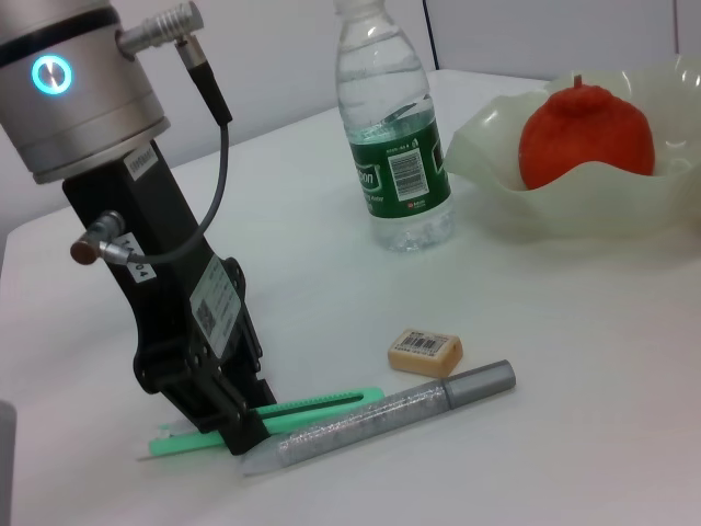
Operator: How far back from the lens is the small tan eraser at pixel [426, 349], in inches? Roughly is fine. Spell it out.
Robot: Thirteen inches.
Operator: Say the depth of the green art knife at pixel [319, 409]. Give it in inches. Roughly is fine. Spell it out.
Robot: Thirteen inches.
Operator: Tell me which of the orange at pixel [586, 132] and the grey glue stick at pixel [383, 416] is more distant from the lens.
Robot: The orange.
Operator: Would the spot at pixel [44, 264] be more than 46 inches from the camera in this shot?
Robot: No.
